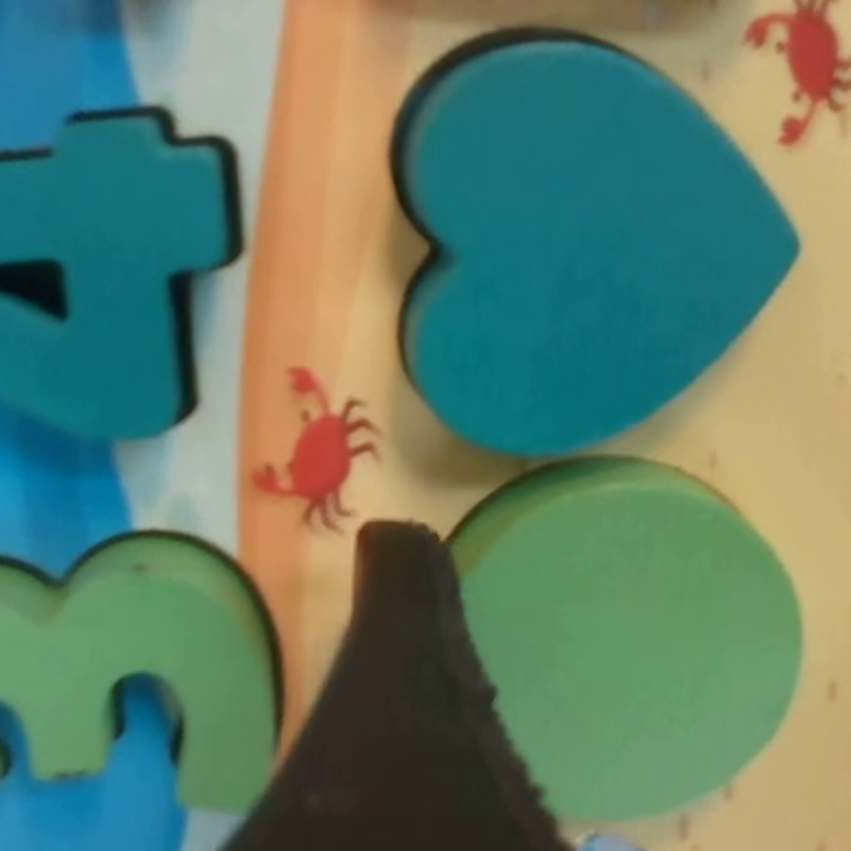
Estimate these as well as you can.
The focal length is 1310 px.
<question>Suppose the teal heart at column 609, row 239 and a cup placed at the exact middle of the image trade positions. Which way does the cup travel, left or right?</question>
<answer>right</answer>
<question>After a top-bottom mirror of this image, would the teal heart at column 609, row 239 sit in the left or right half?</question>
<answer>right</answer>
<question>Sorting by position in the frame with the highest in the image listed first, which of the small green wooden disc at column 633, row 613 or the teal heart at column 609, row 239 comes first?</question>
<answer>the teal heart</answer>
